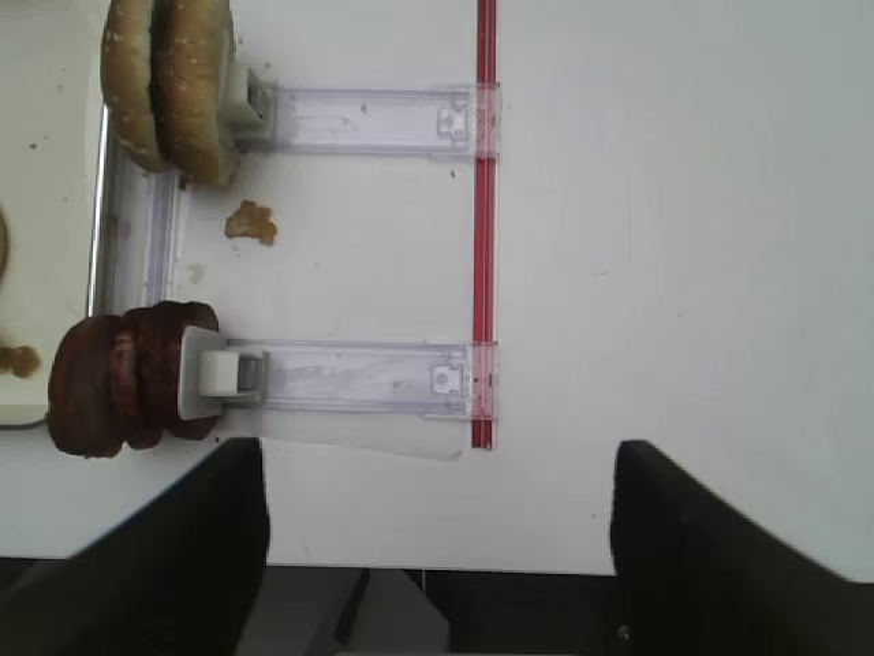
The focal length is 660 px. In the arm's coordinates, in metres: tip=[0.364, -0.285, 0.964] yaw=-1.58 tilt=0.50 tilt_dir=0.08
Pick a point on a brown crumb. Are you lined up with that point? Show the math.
Brown crumb: at (251, 222)
Where the gripper would land: (456, 424)
Error right in the image ≈ -0.105 m
Error up in the image ≈ 0.101 m
Image right, in the arm's axes = (cos(yaw), sin(yaw)) = (cos(-1.58), sin(-1.58)) = (-0.009, -1.000)
Image up, in the arm's axes = (-sin(yaw), cos(yaw)) = (1.000, -0.009)
Move = error right × image right + error up × image up = -0.105 × (-0.009, -1.000) + 0.101 × (1.000, -0.009) = (0.102, 0.104) m
Target = tip + move = (0.364, -0.285) + (0.102, 0.104) = (0.466, -0.181) m
Length of the move = √(0.102² + 0.104²) = 0.146 m
Lined up (within 0.02 m)? 0.146 ≥ 0.02, so no
